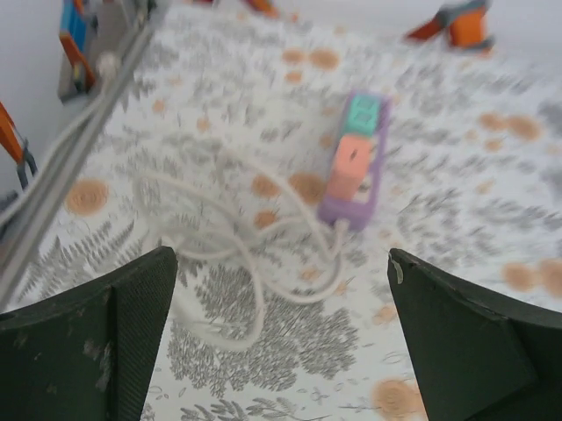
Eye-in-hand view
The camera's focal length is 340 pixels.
### What distance separates point (512, 407) from the camera?
Close to 0.070 m.

### Locate the salmon plug and estimate the distance from the camera (m).
(351, 163), 0.288 m

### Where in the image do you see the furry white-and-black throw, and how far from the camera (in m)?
I can't see the furry white-and-black throw here.

### i need the depth for the teal plug
Depth: 0.311 m.

### Find the purple strip. Give the pixel, then the depth in m.
(349, 210), 0.316 m

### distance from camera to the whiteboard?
The camera can't see the whiteboard from here.

